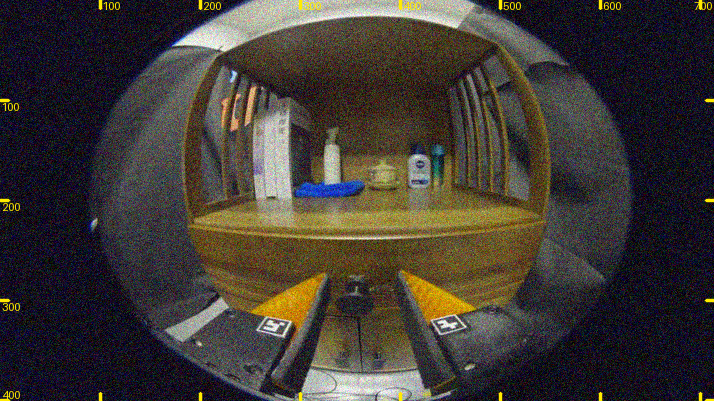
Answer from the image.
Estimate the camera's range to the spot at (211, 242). about 19.4 cm
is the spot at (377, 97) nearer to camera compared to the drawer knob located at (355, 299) no
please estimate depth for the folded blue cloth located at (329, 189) about 38.8 cm
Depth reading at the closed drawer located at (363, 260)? about 17.8 cm
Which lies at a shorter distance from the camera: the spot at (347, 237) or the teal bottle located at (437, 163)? the spot at (347, 237)
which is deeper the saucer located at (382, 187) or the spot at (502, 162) the saucer located at (382, 187)
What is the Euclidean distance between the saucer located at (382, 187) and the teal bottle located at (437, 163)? about 18.7 cm
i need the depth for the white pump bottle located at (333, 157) about 46.8 cm
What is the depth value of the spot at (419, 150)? about 46.2 cm
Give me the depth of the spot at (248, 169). about 37.1 cm
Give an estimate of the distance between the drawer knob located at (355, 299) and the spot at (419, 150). about 44.5 cm
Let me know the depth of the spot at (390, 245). about 17.3 cm
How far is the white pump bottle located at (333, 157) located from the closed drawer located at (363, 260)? about 35.9 cm
